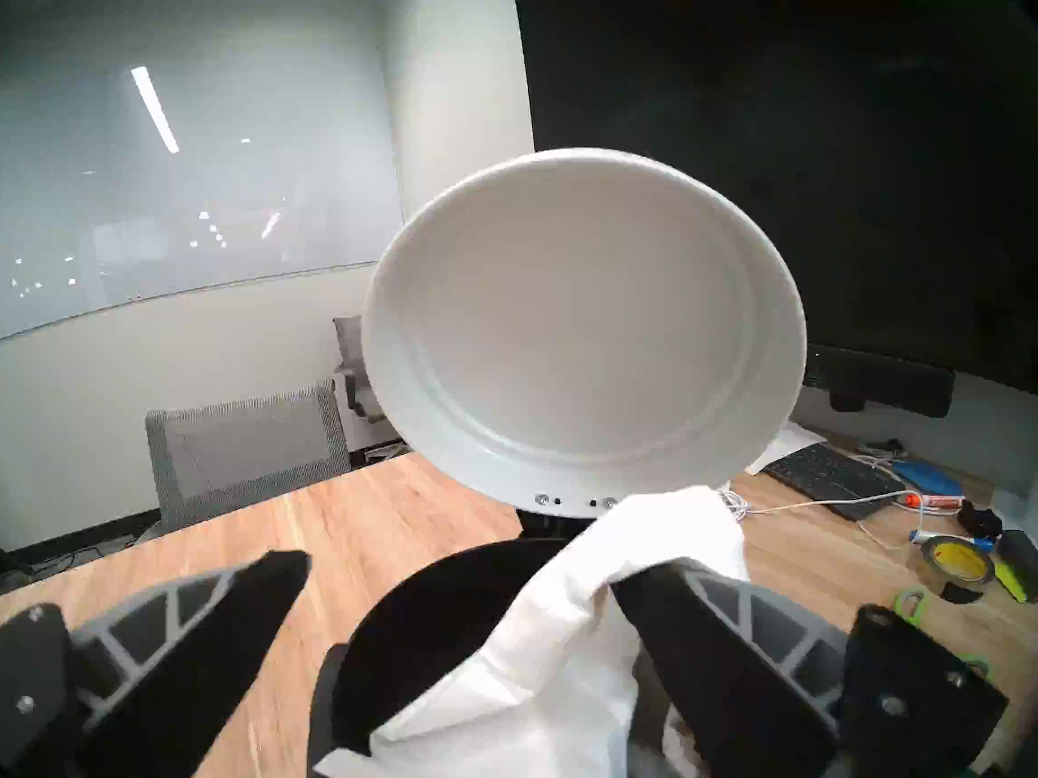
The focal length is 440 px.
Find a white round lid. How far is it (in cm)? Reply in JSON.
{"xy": [585, 331], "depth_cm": 18.6}
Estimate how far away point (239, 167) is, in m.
2.035
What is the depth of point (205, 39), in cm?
174.5
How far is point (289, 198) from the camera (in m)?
2.183
